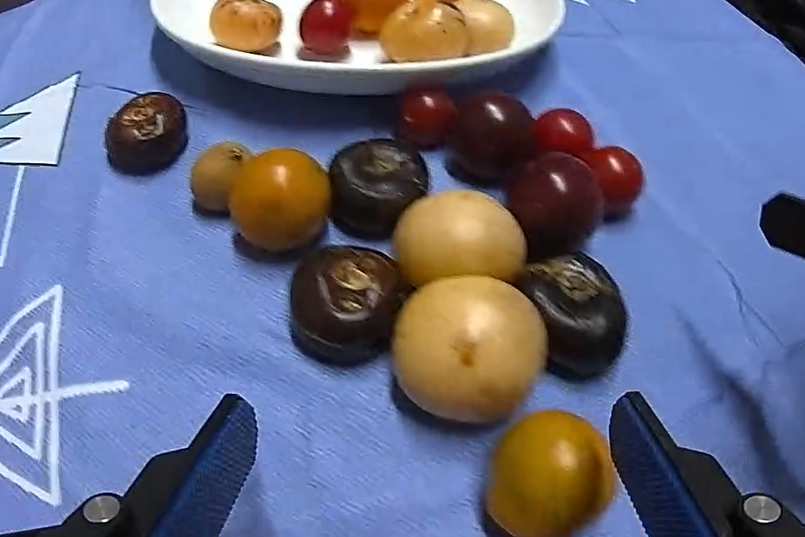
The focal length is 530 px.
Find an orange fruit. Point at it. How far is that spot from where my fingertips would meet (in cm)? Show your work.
Where the fingertips would meet: at (433, 397), depth: about 13.1 cm
Orange fruit: at (280, 194), depth: about 17.8 cm
Forward = object depth - fingertip depth = 17.8 - 13.1 = 4.7 cm
Right of the fingertips: about -5.3 cm
Down from the fingertips: about -5.7 cm
Straight-line distance = sqrt(forward^2 + right^2 + down^2) = sqrt(4.7^2 + (-5.3)^2 + (-5.7)^2) = 9.1 cm
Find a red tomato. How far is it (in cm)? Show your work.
Location: (617, 171)
Edge pixels: (605, 147), (630, 205)
Apparent span = sqrt((630 - 605)^2 + (205 - 147)^2) = 63 px
Physical span: about 2.8 cm
Distance = focal length * physical span / apparent span = 530 * 2.8 / 63 = 23.6 cm
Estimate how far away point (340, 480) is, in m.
0.15
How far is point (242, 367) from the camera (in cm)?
16.7
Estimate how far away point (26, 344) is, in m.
0.16
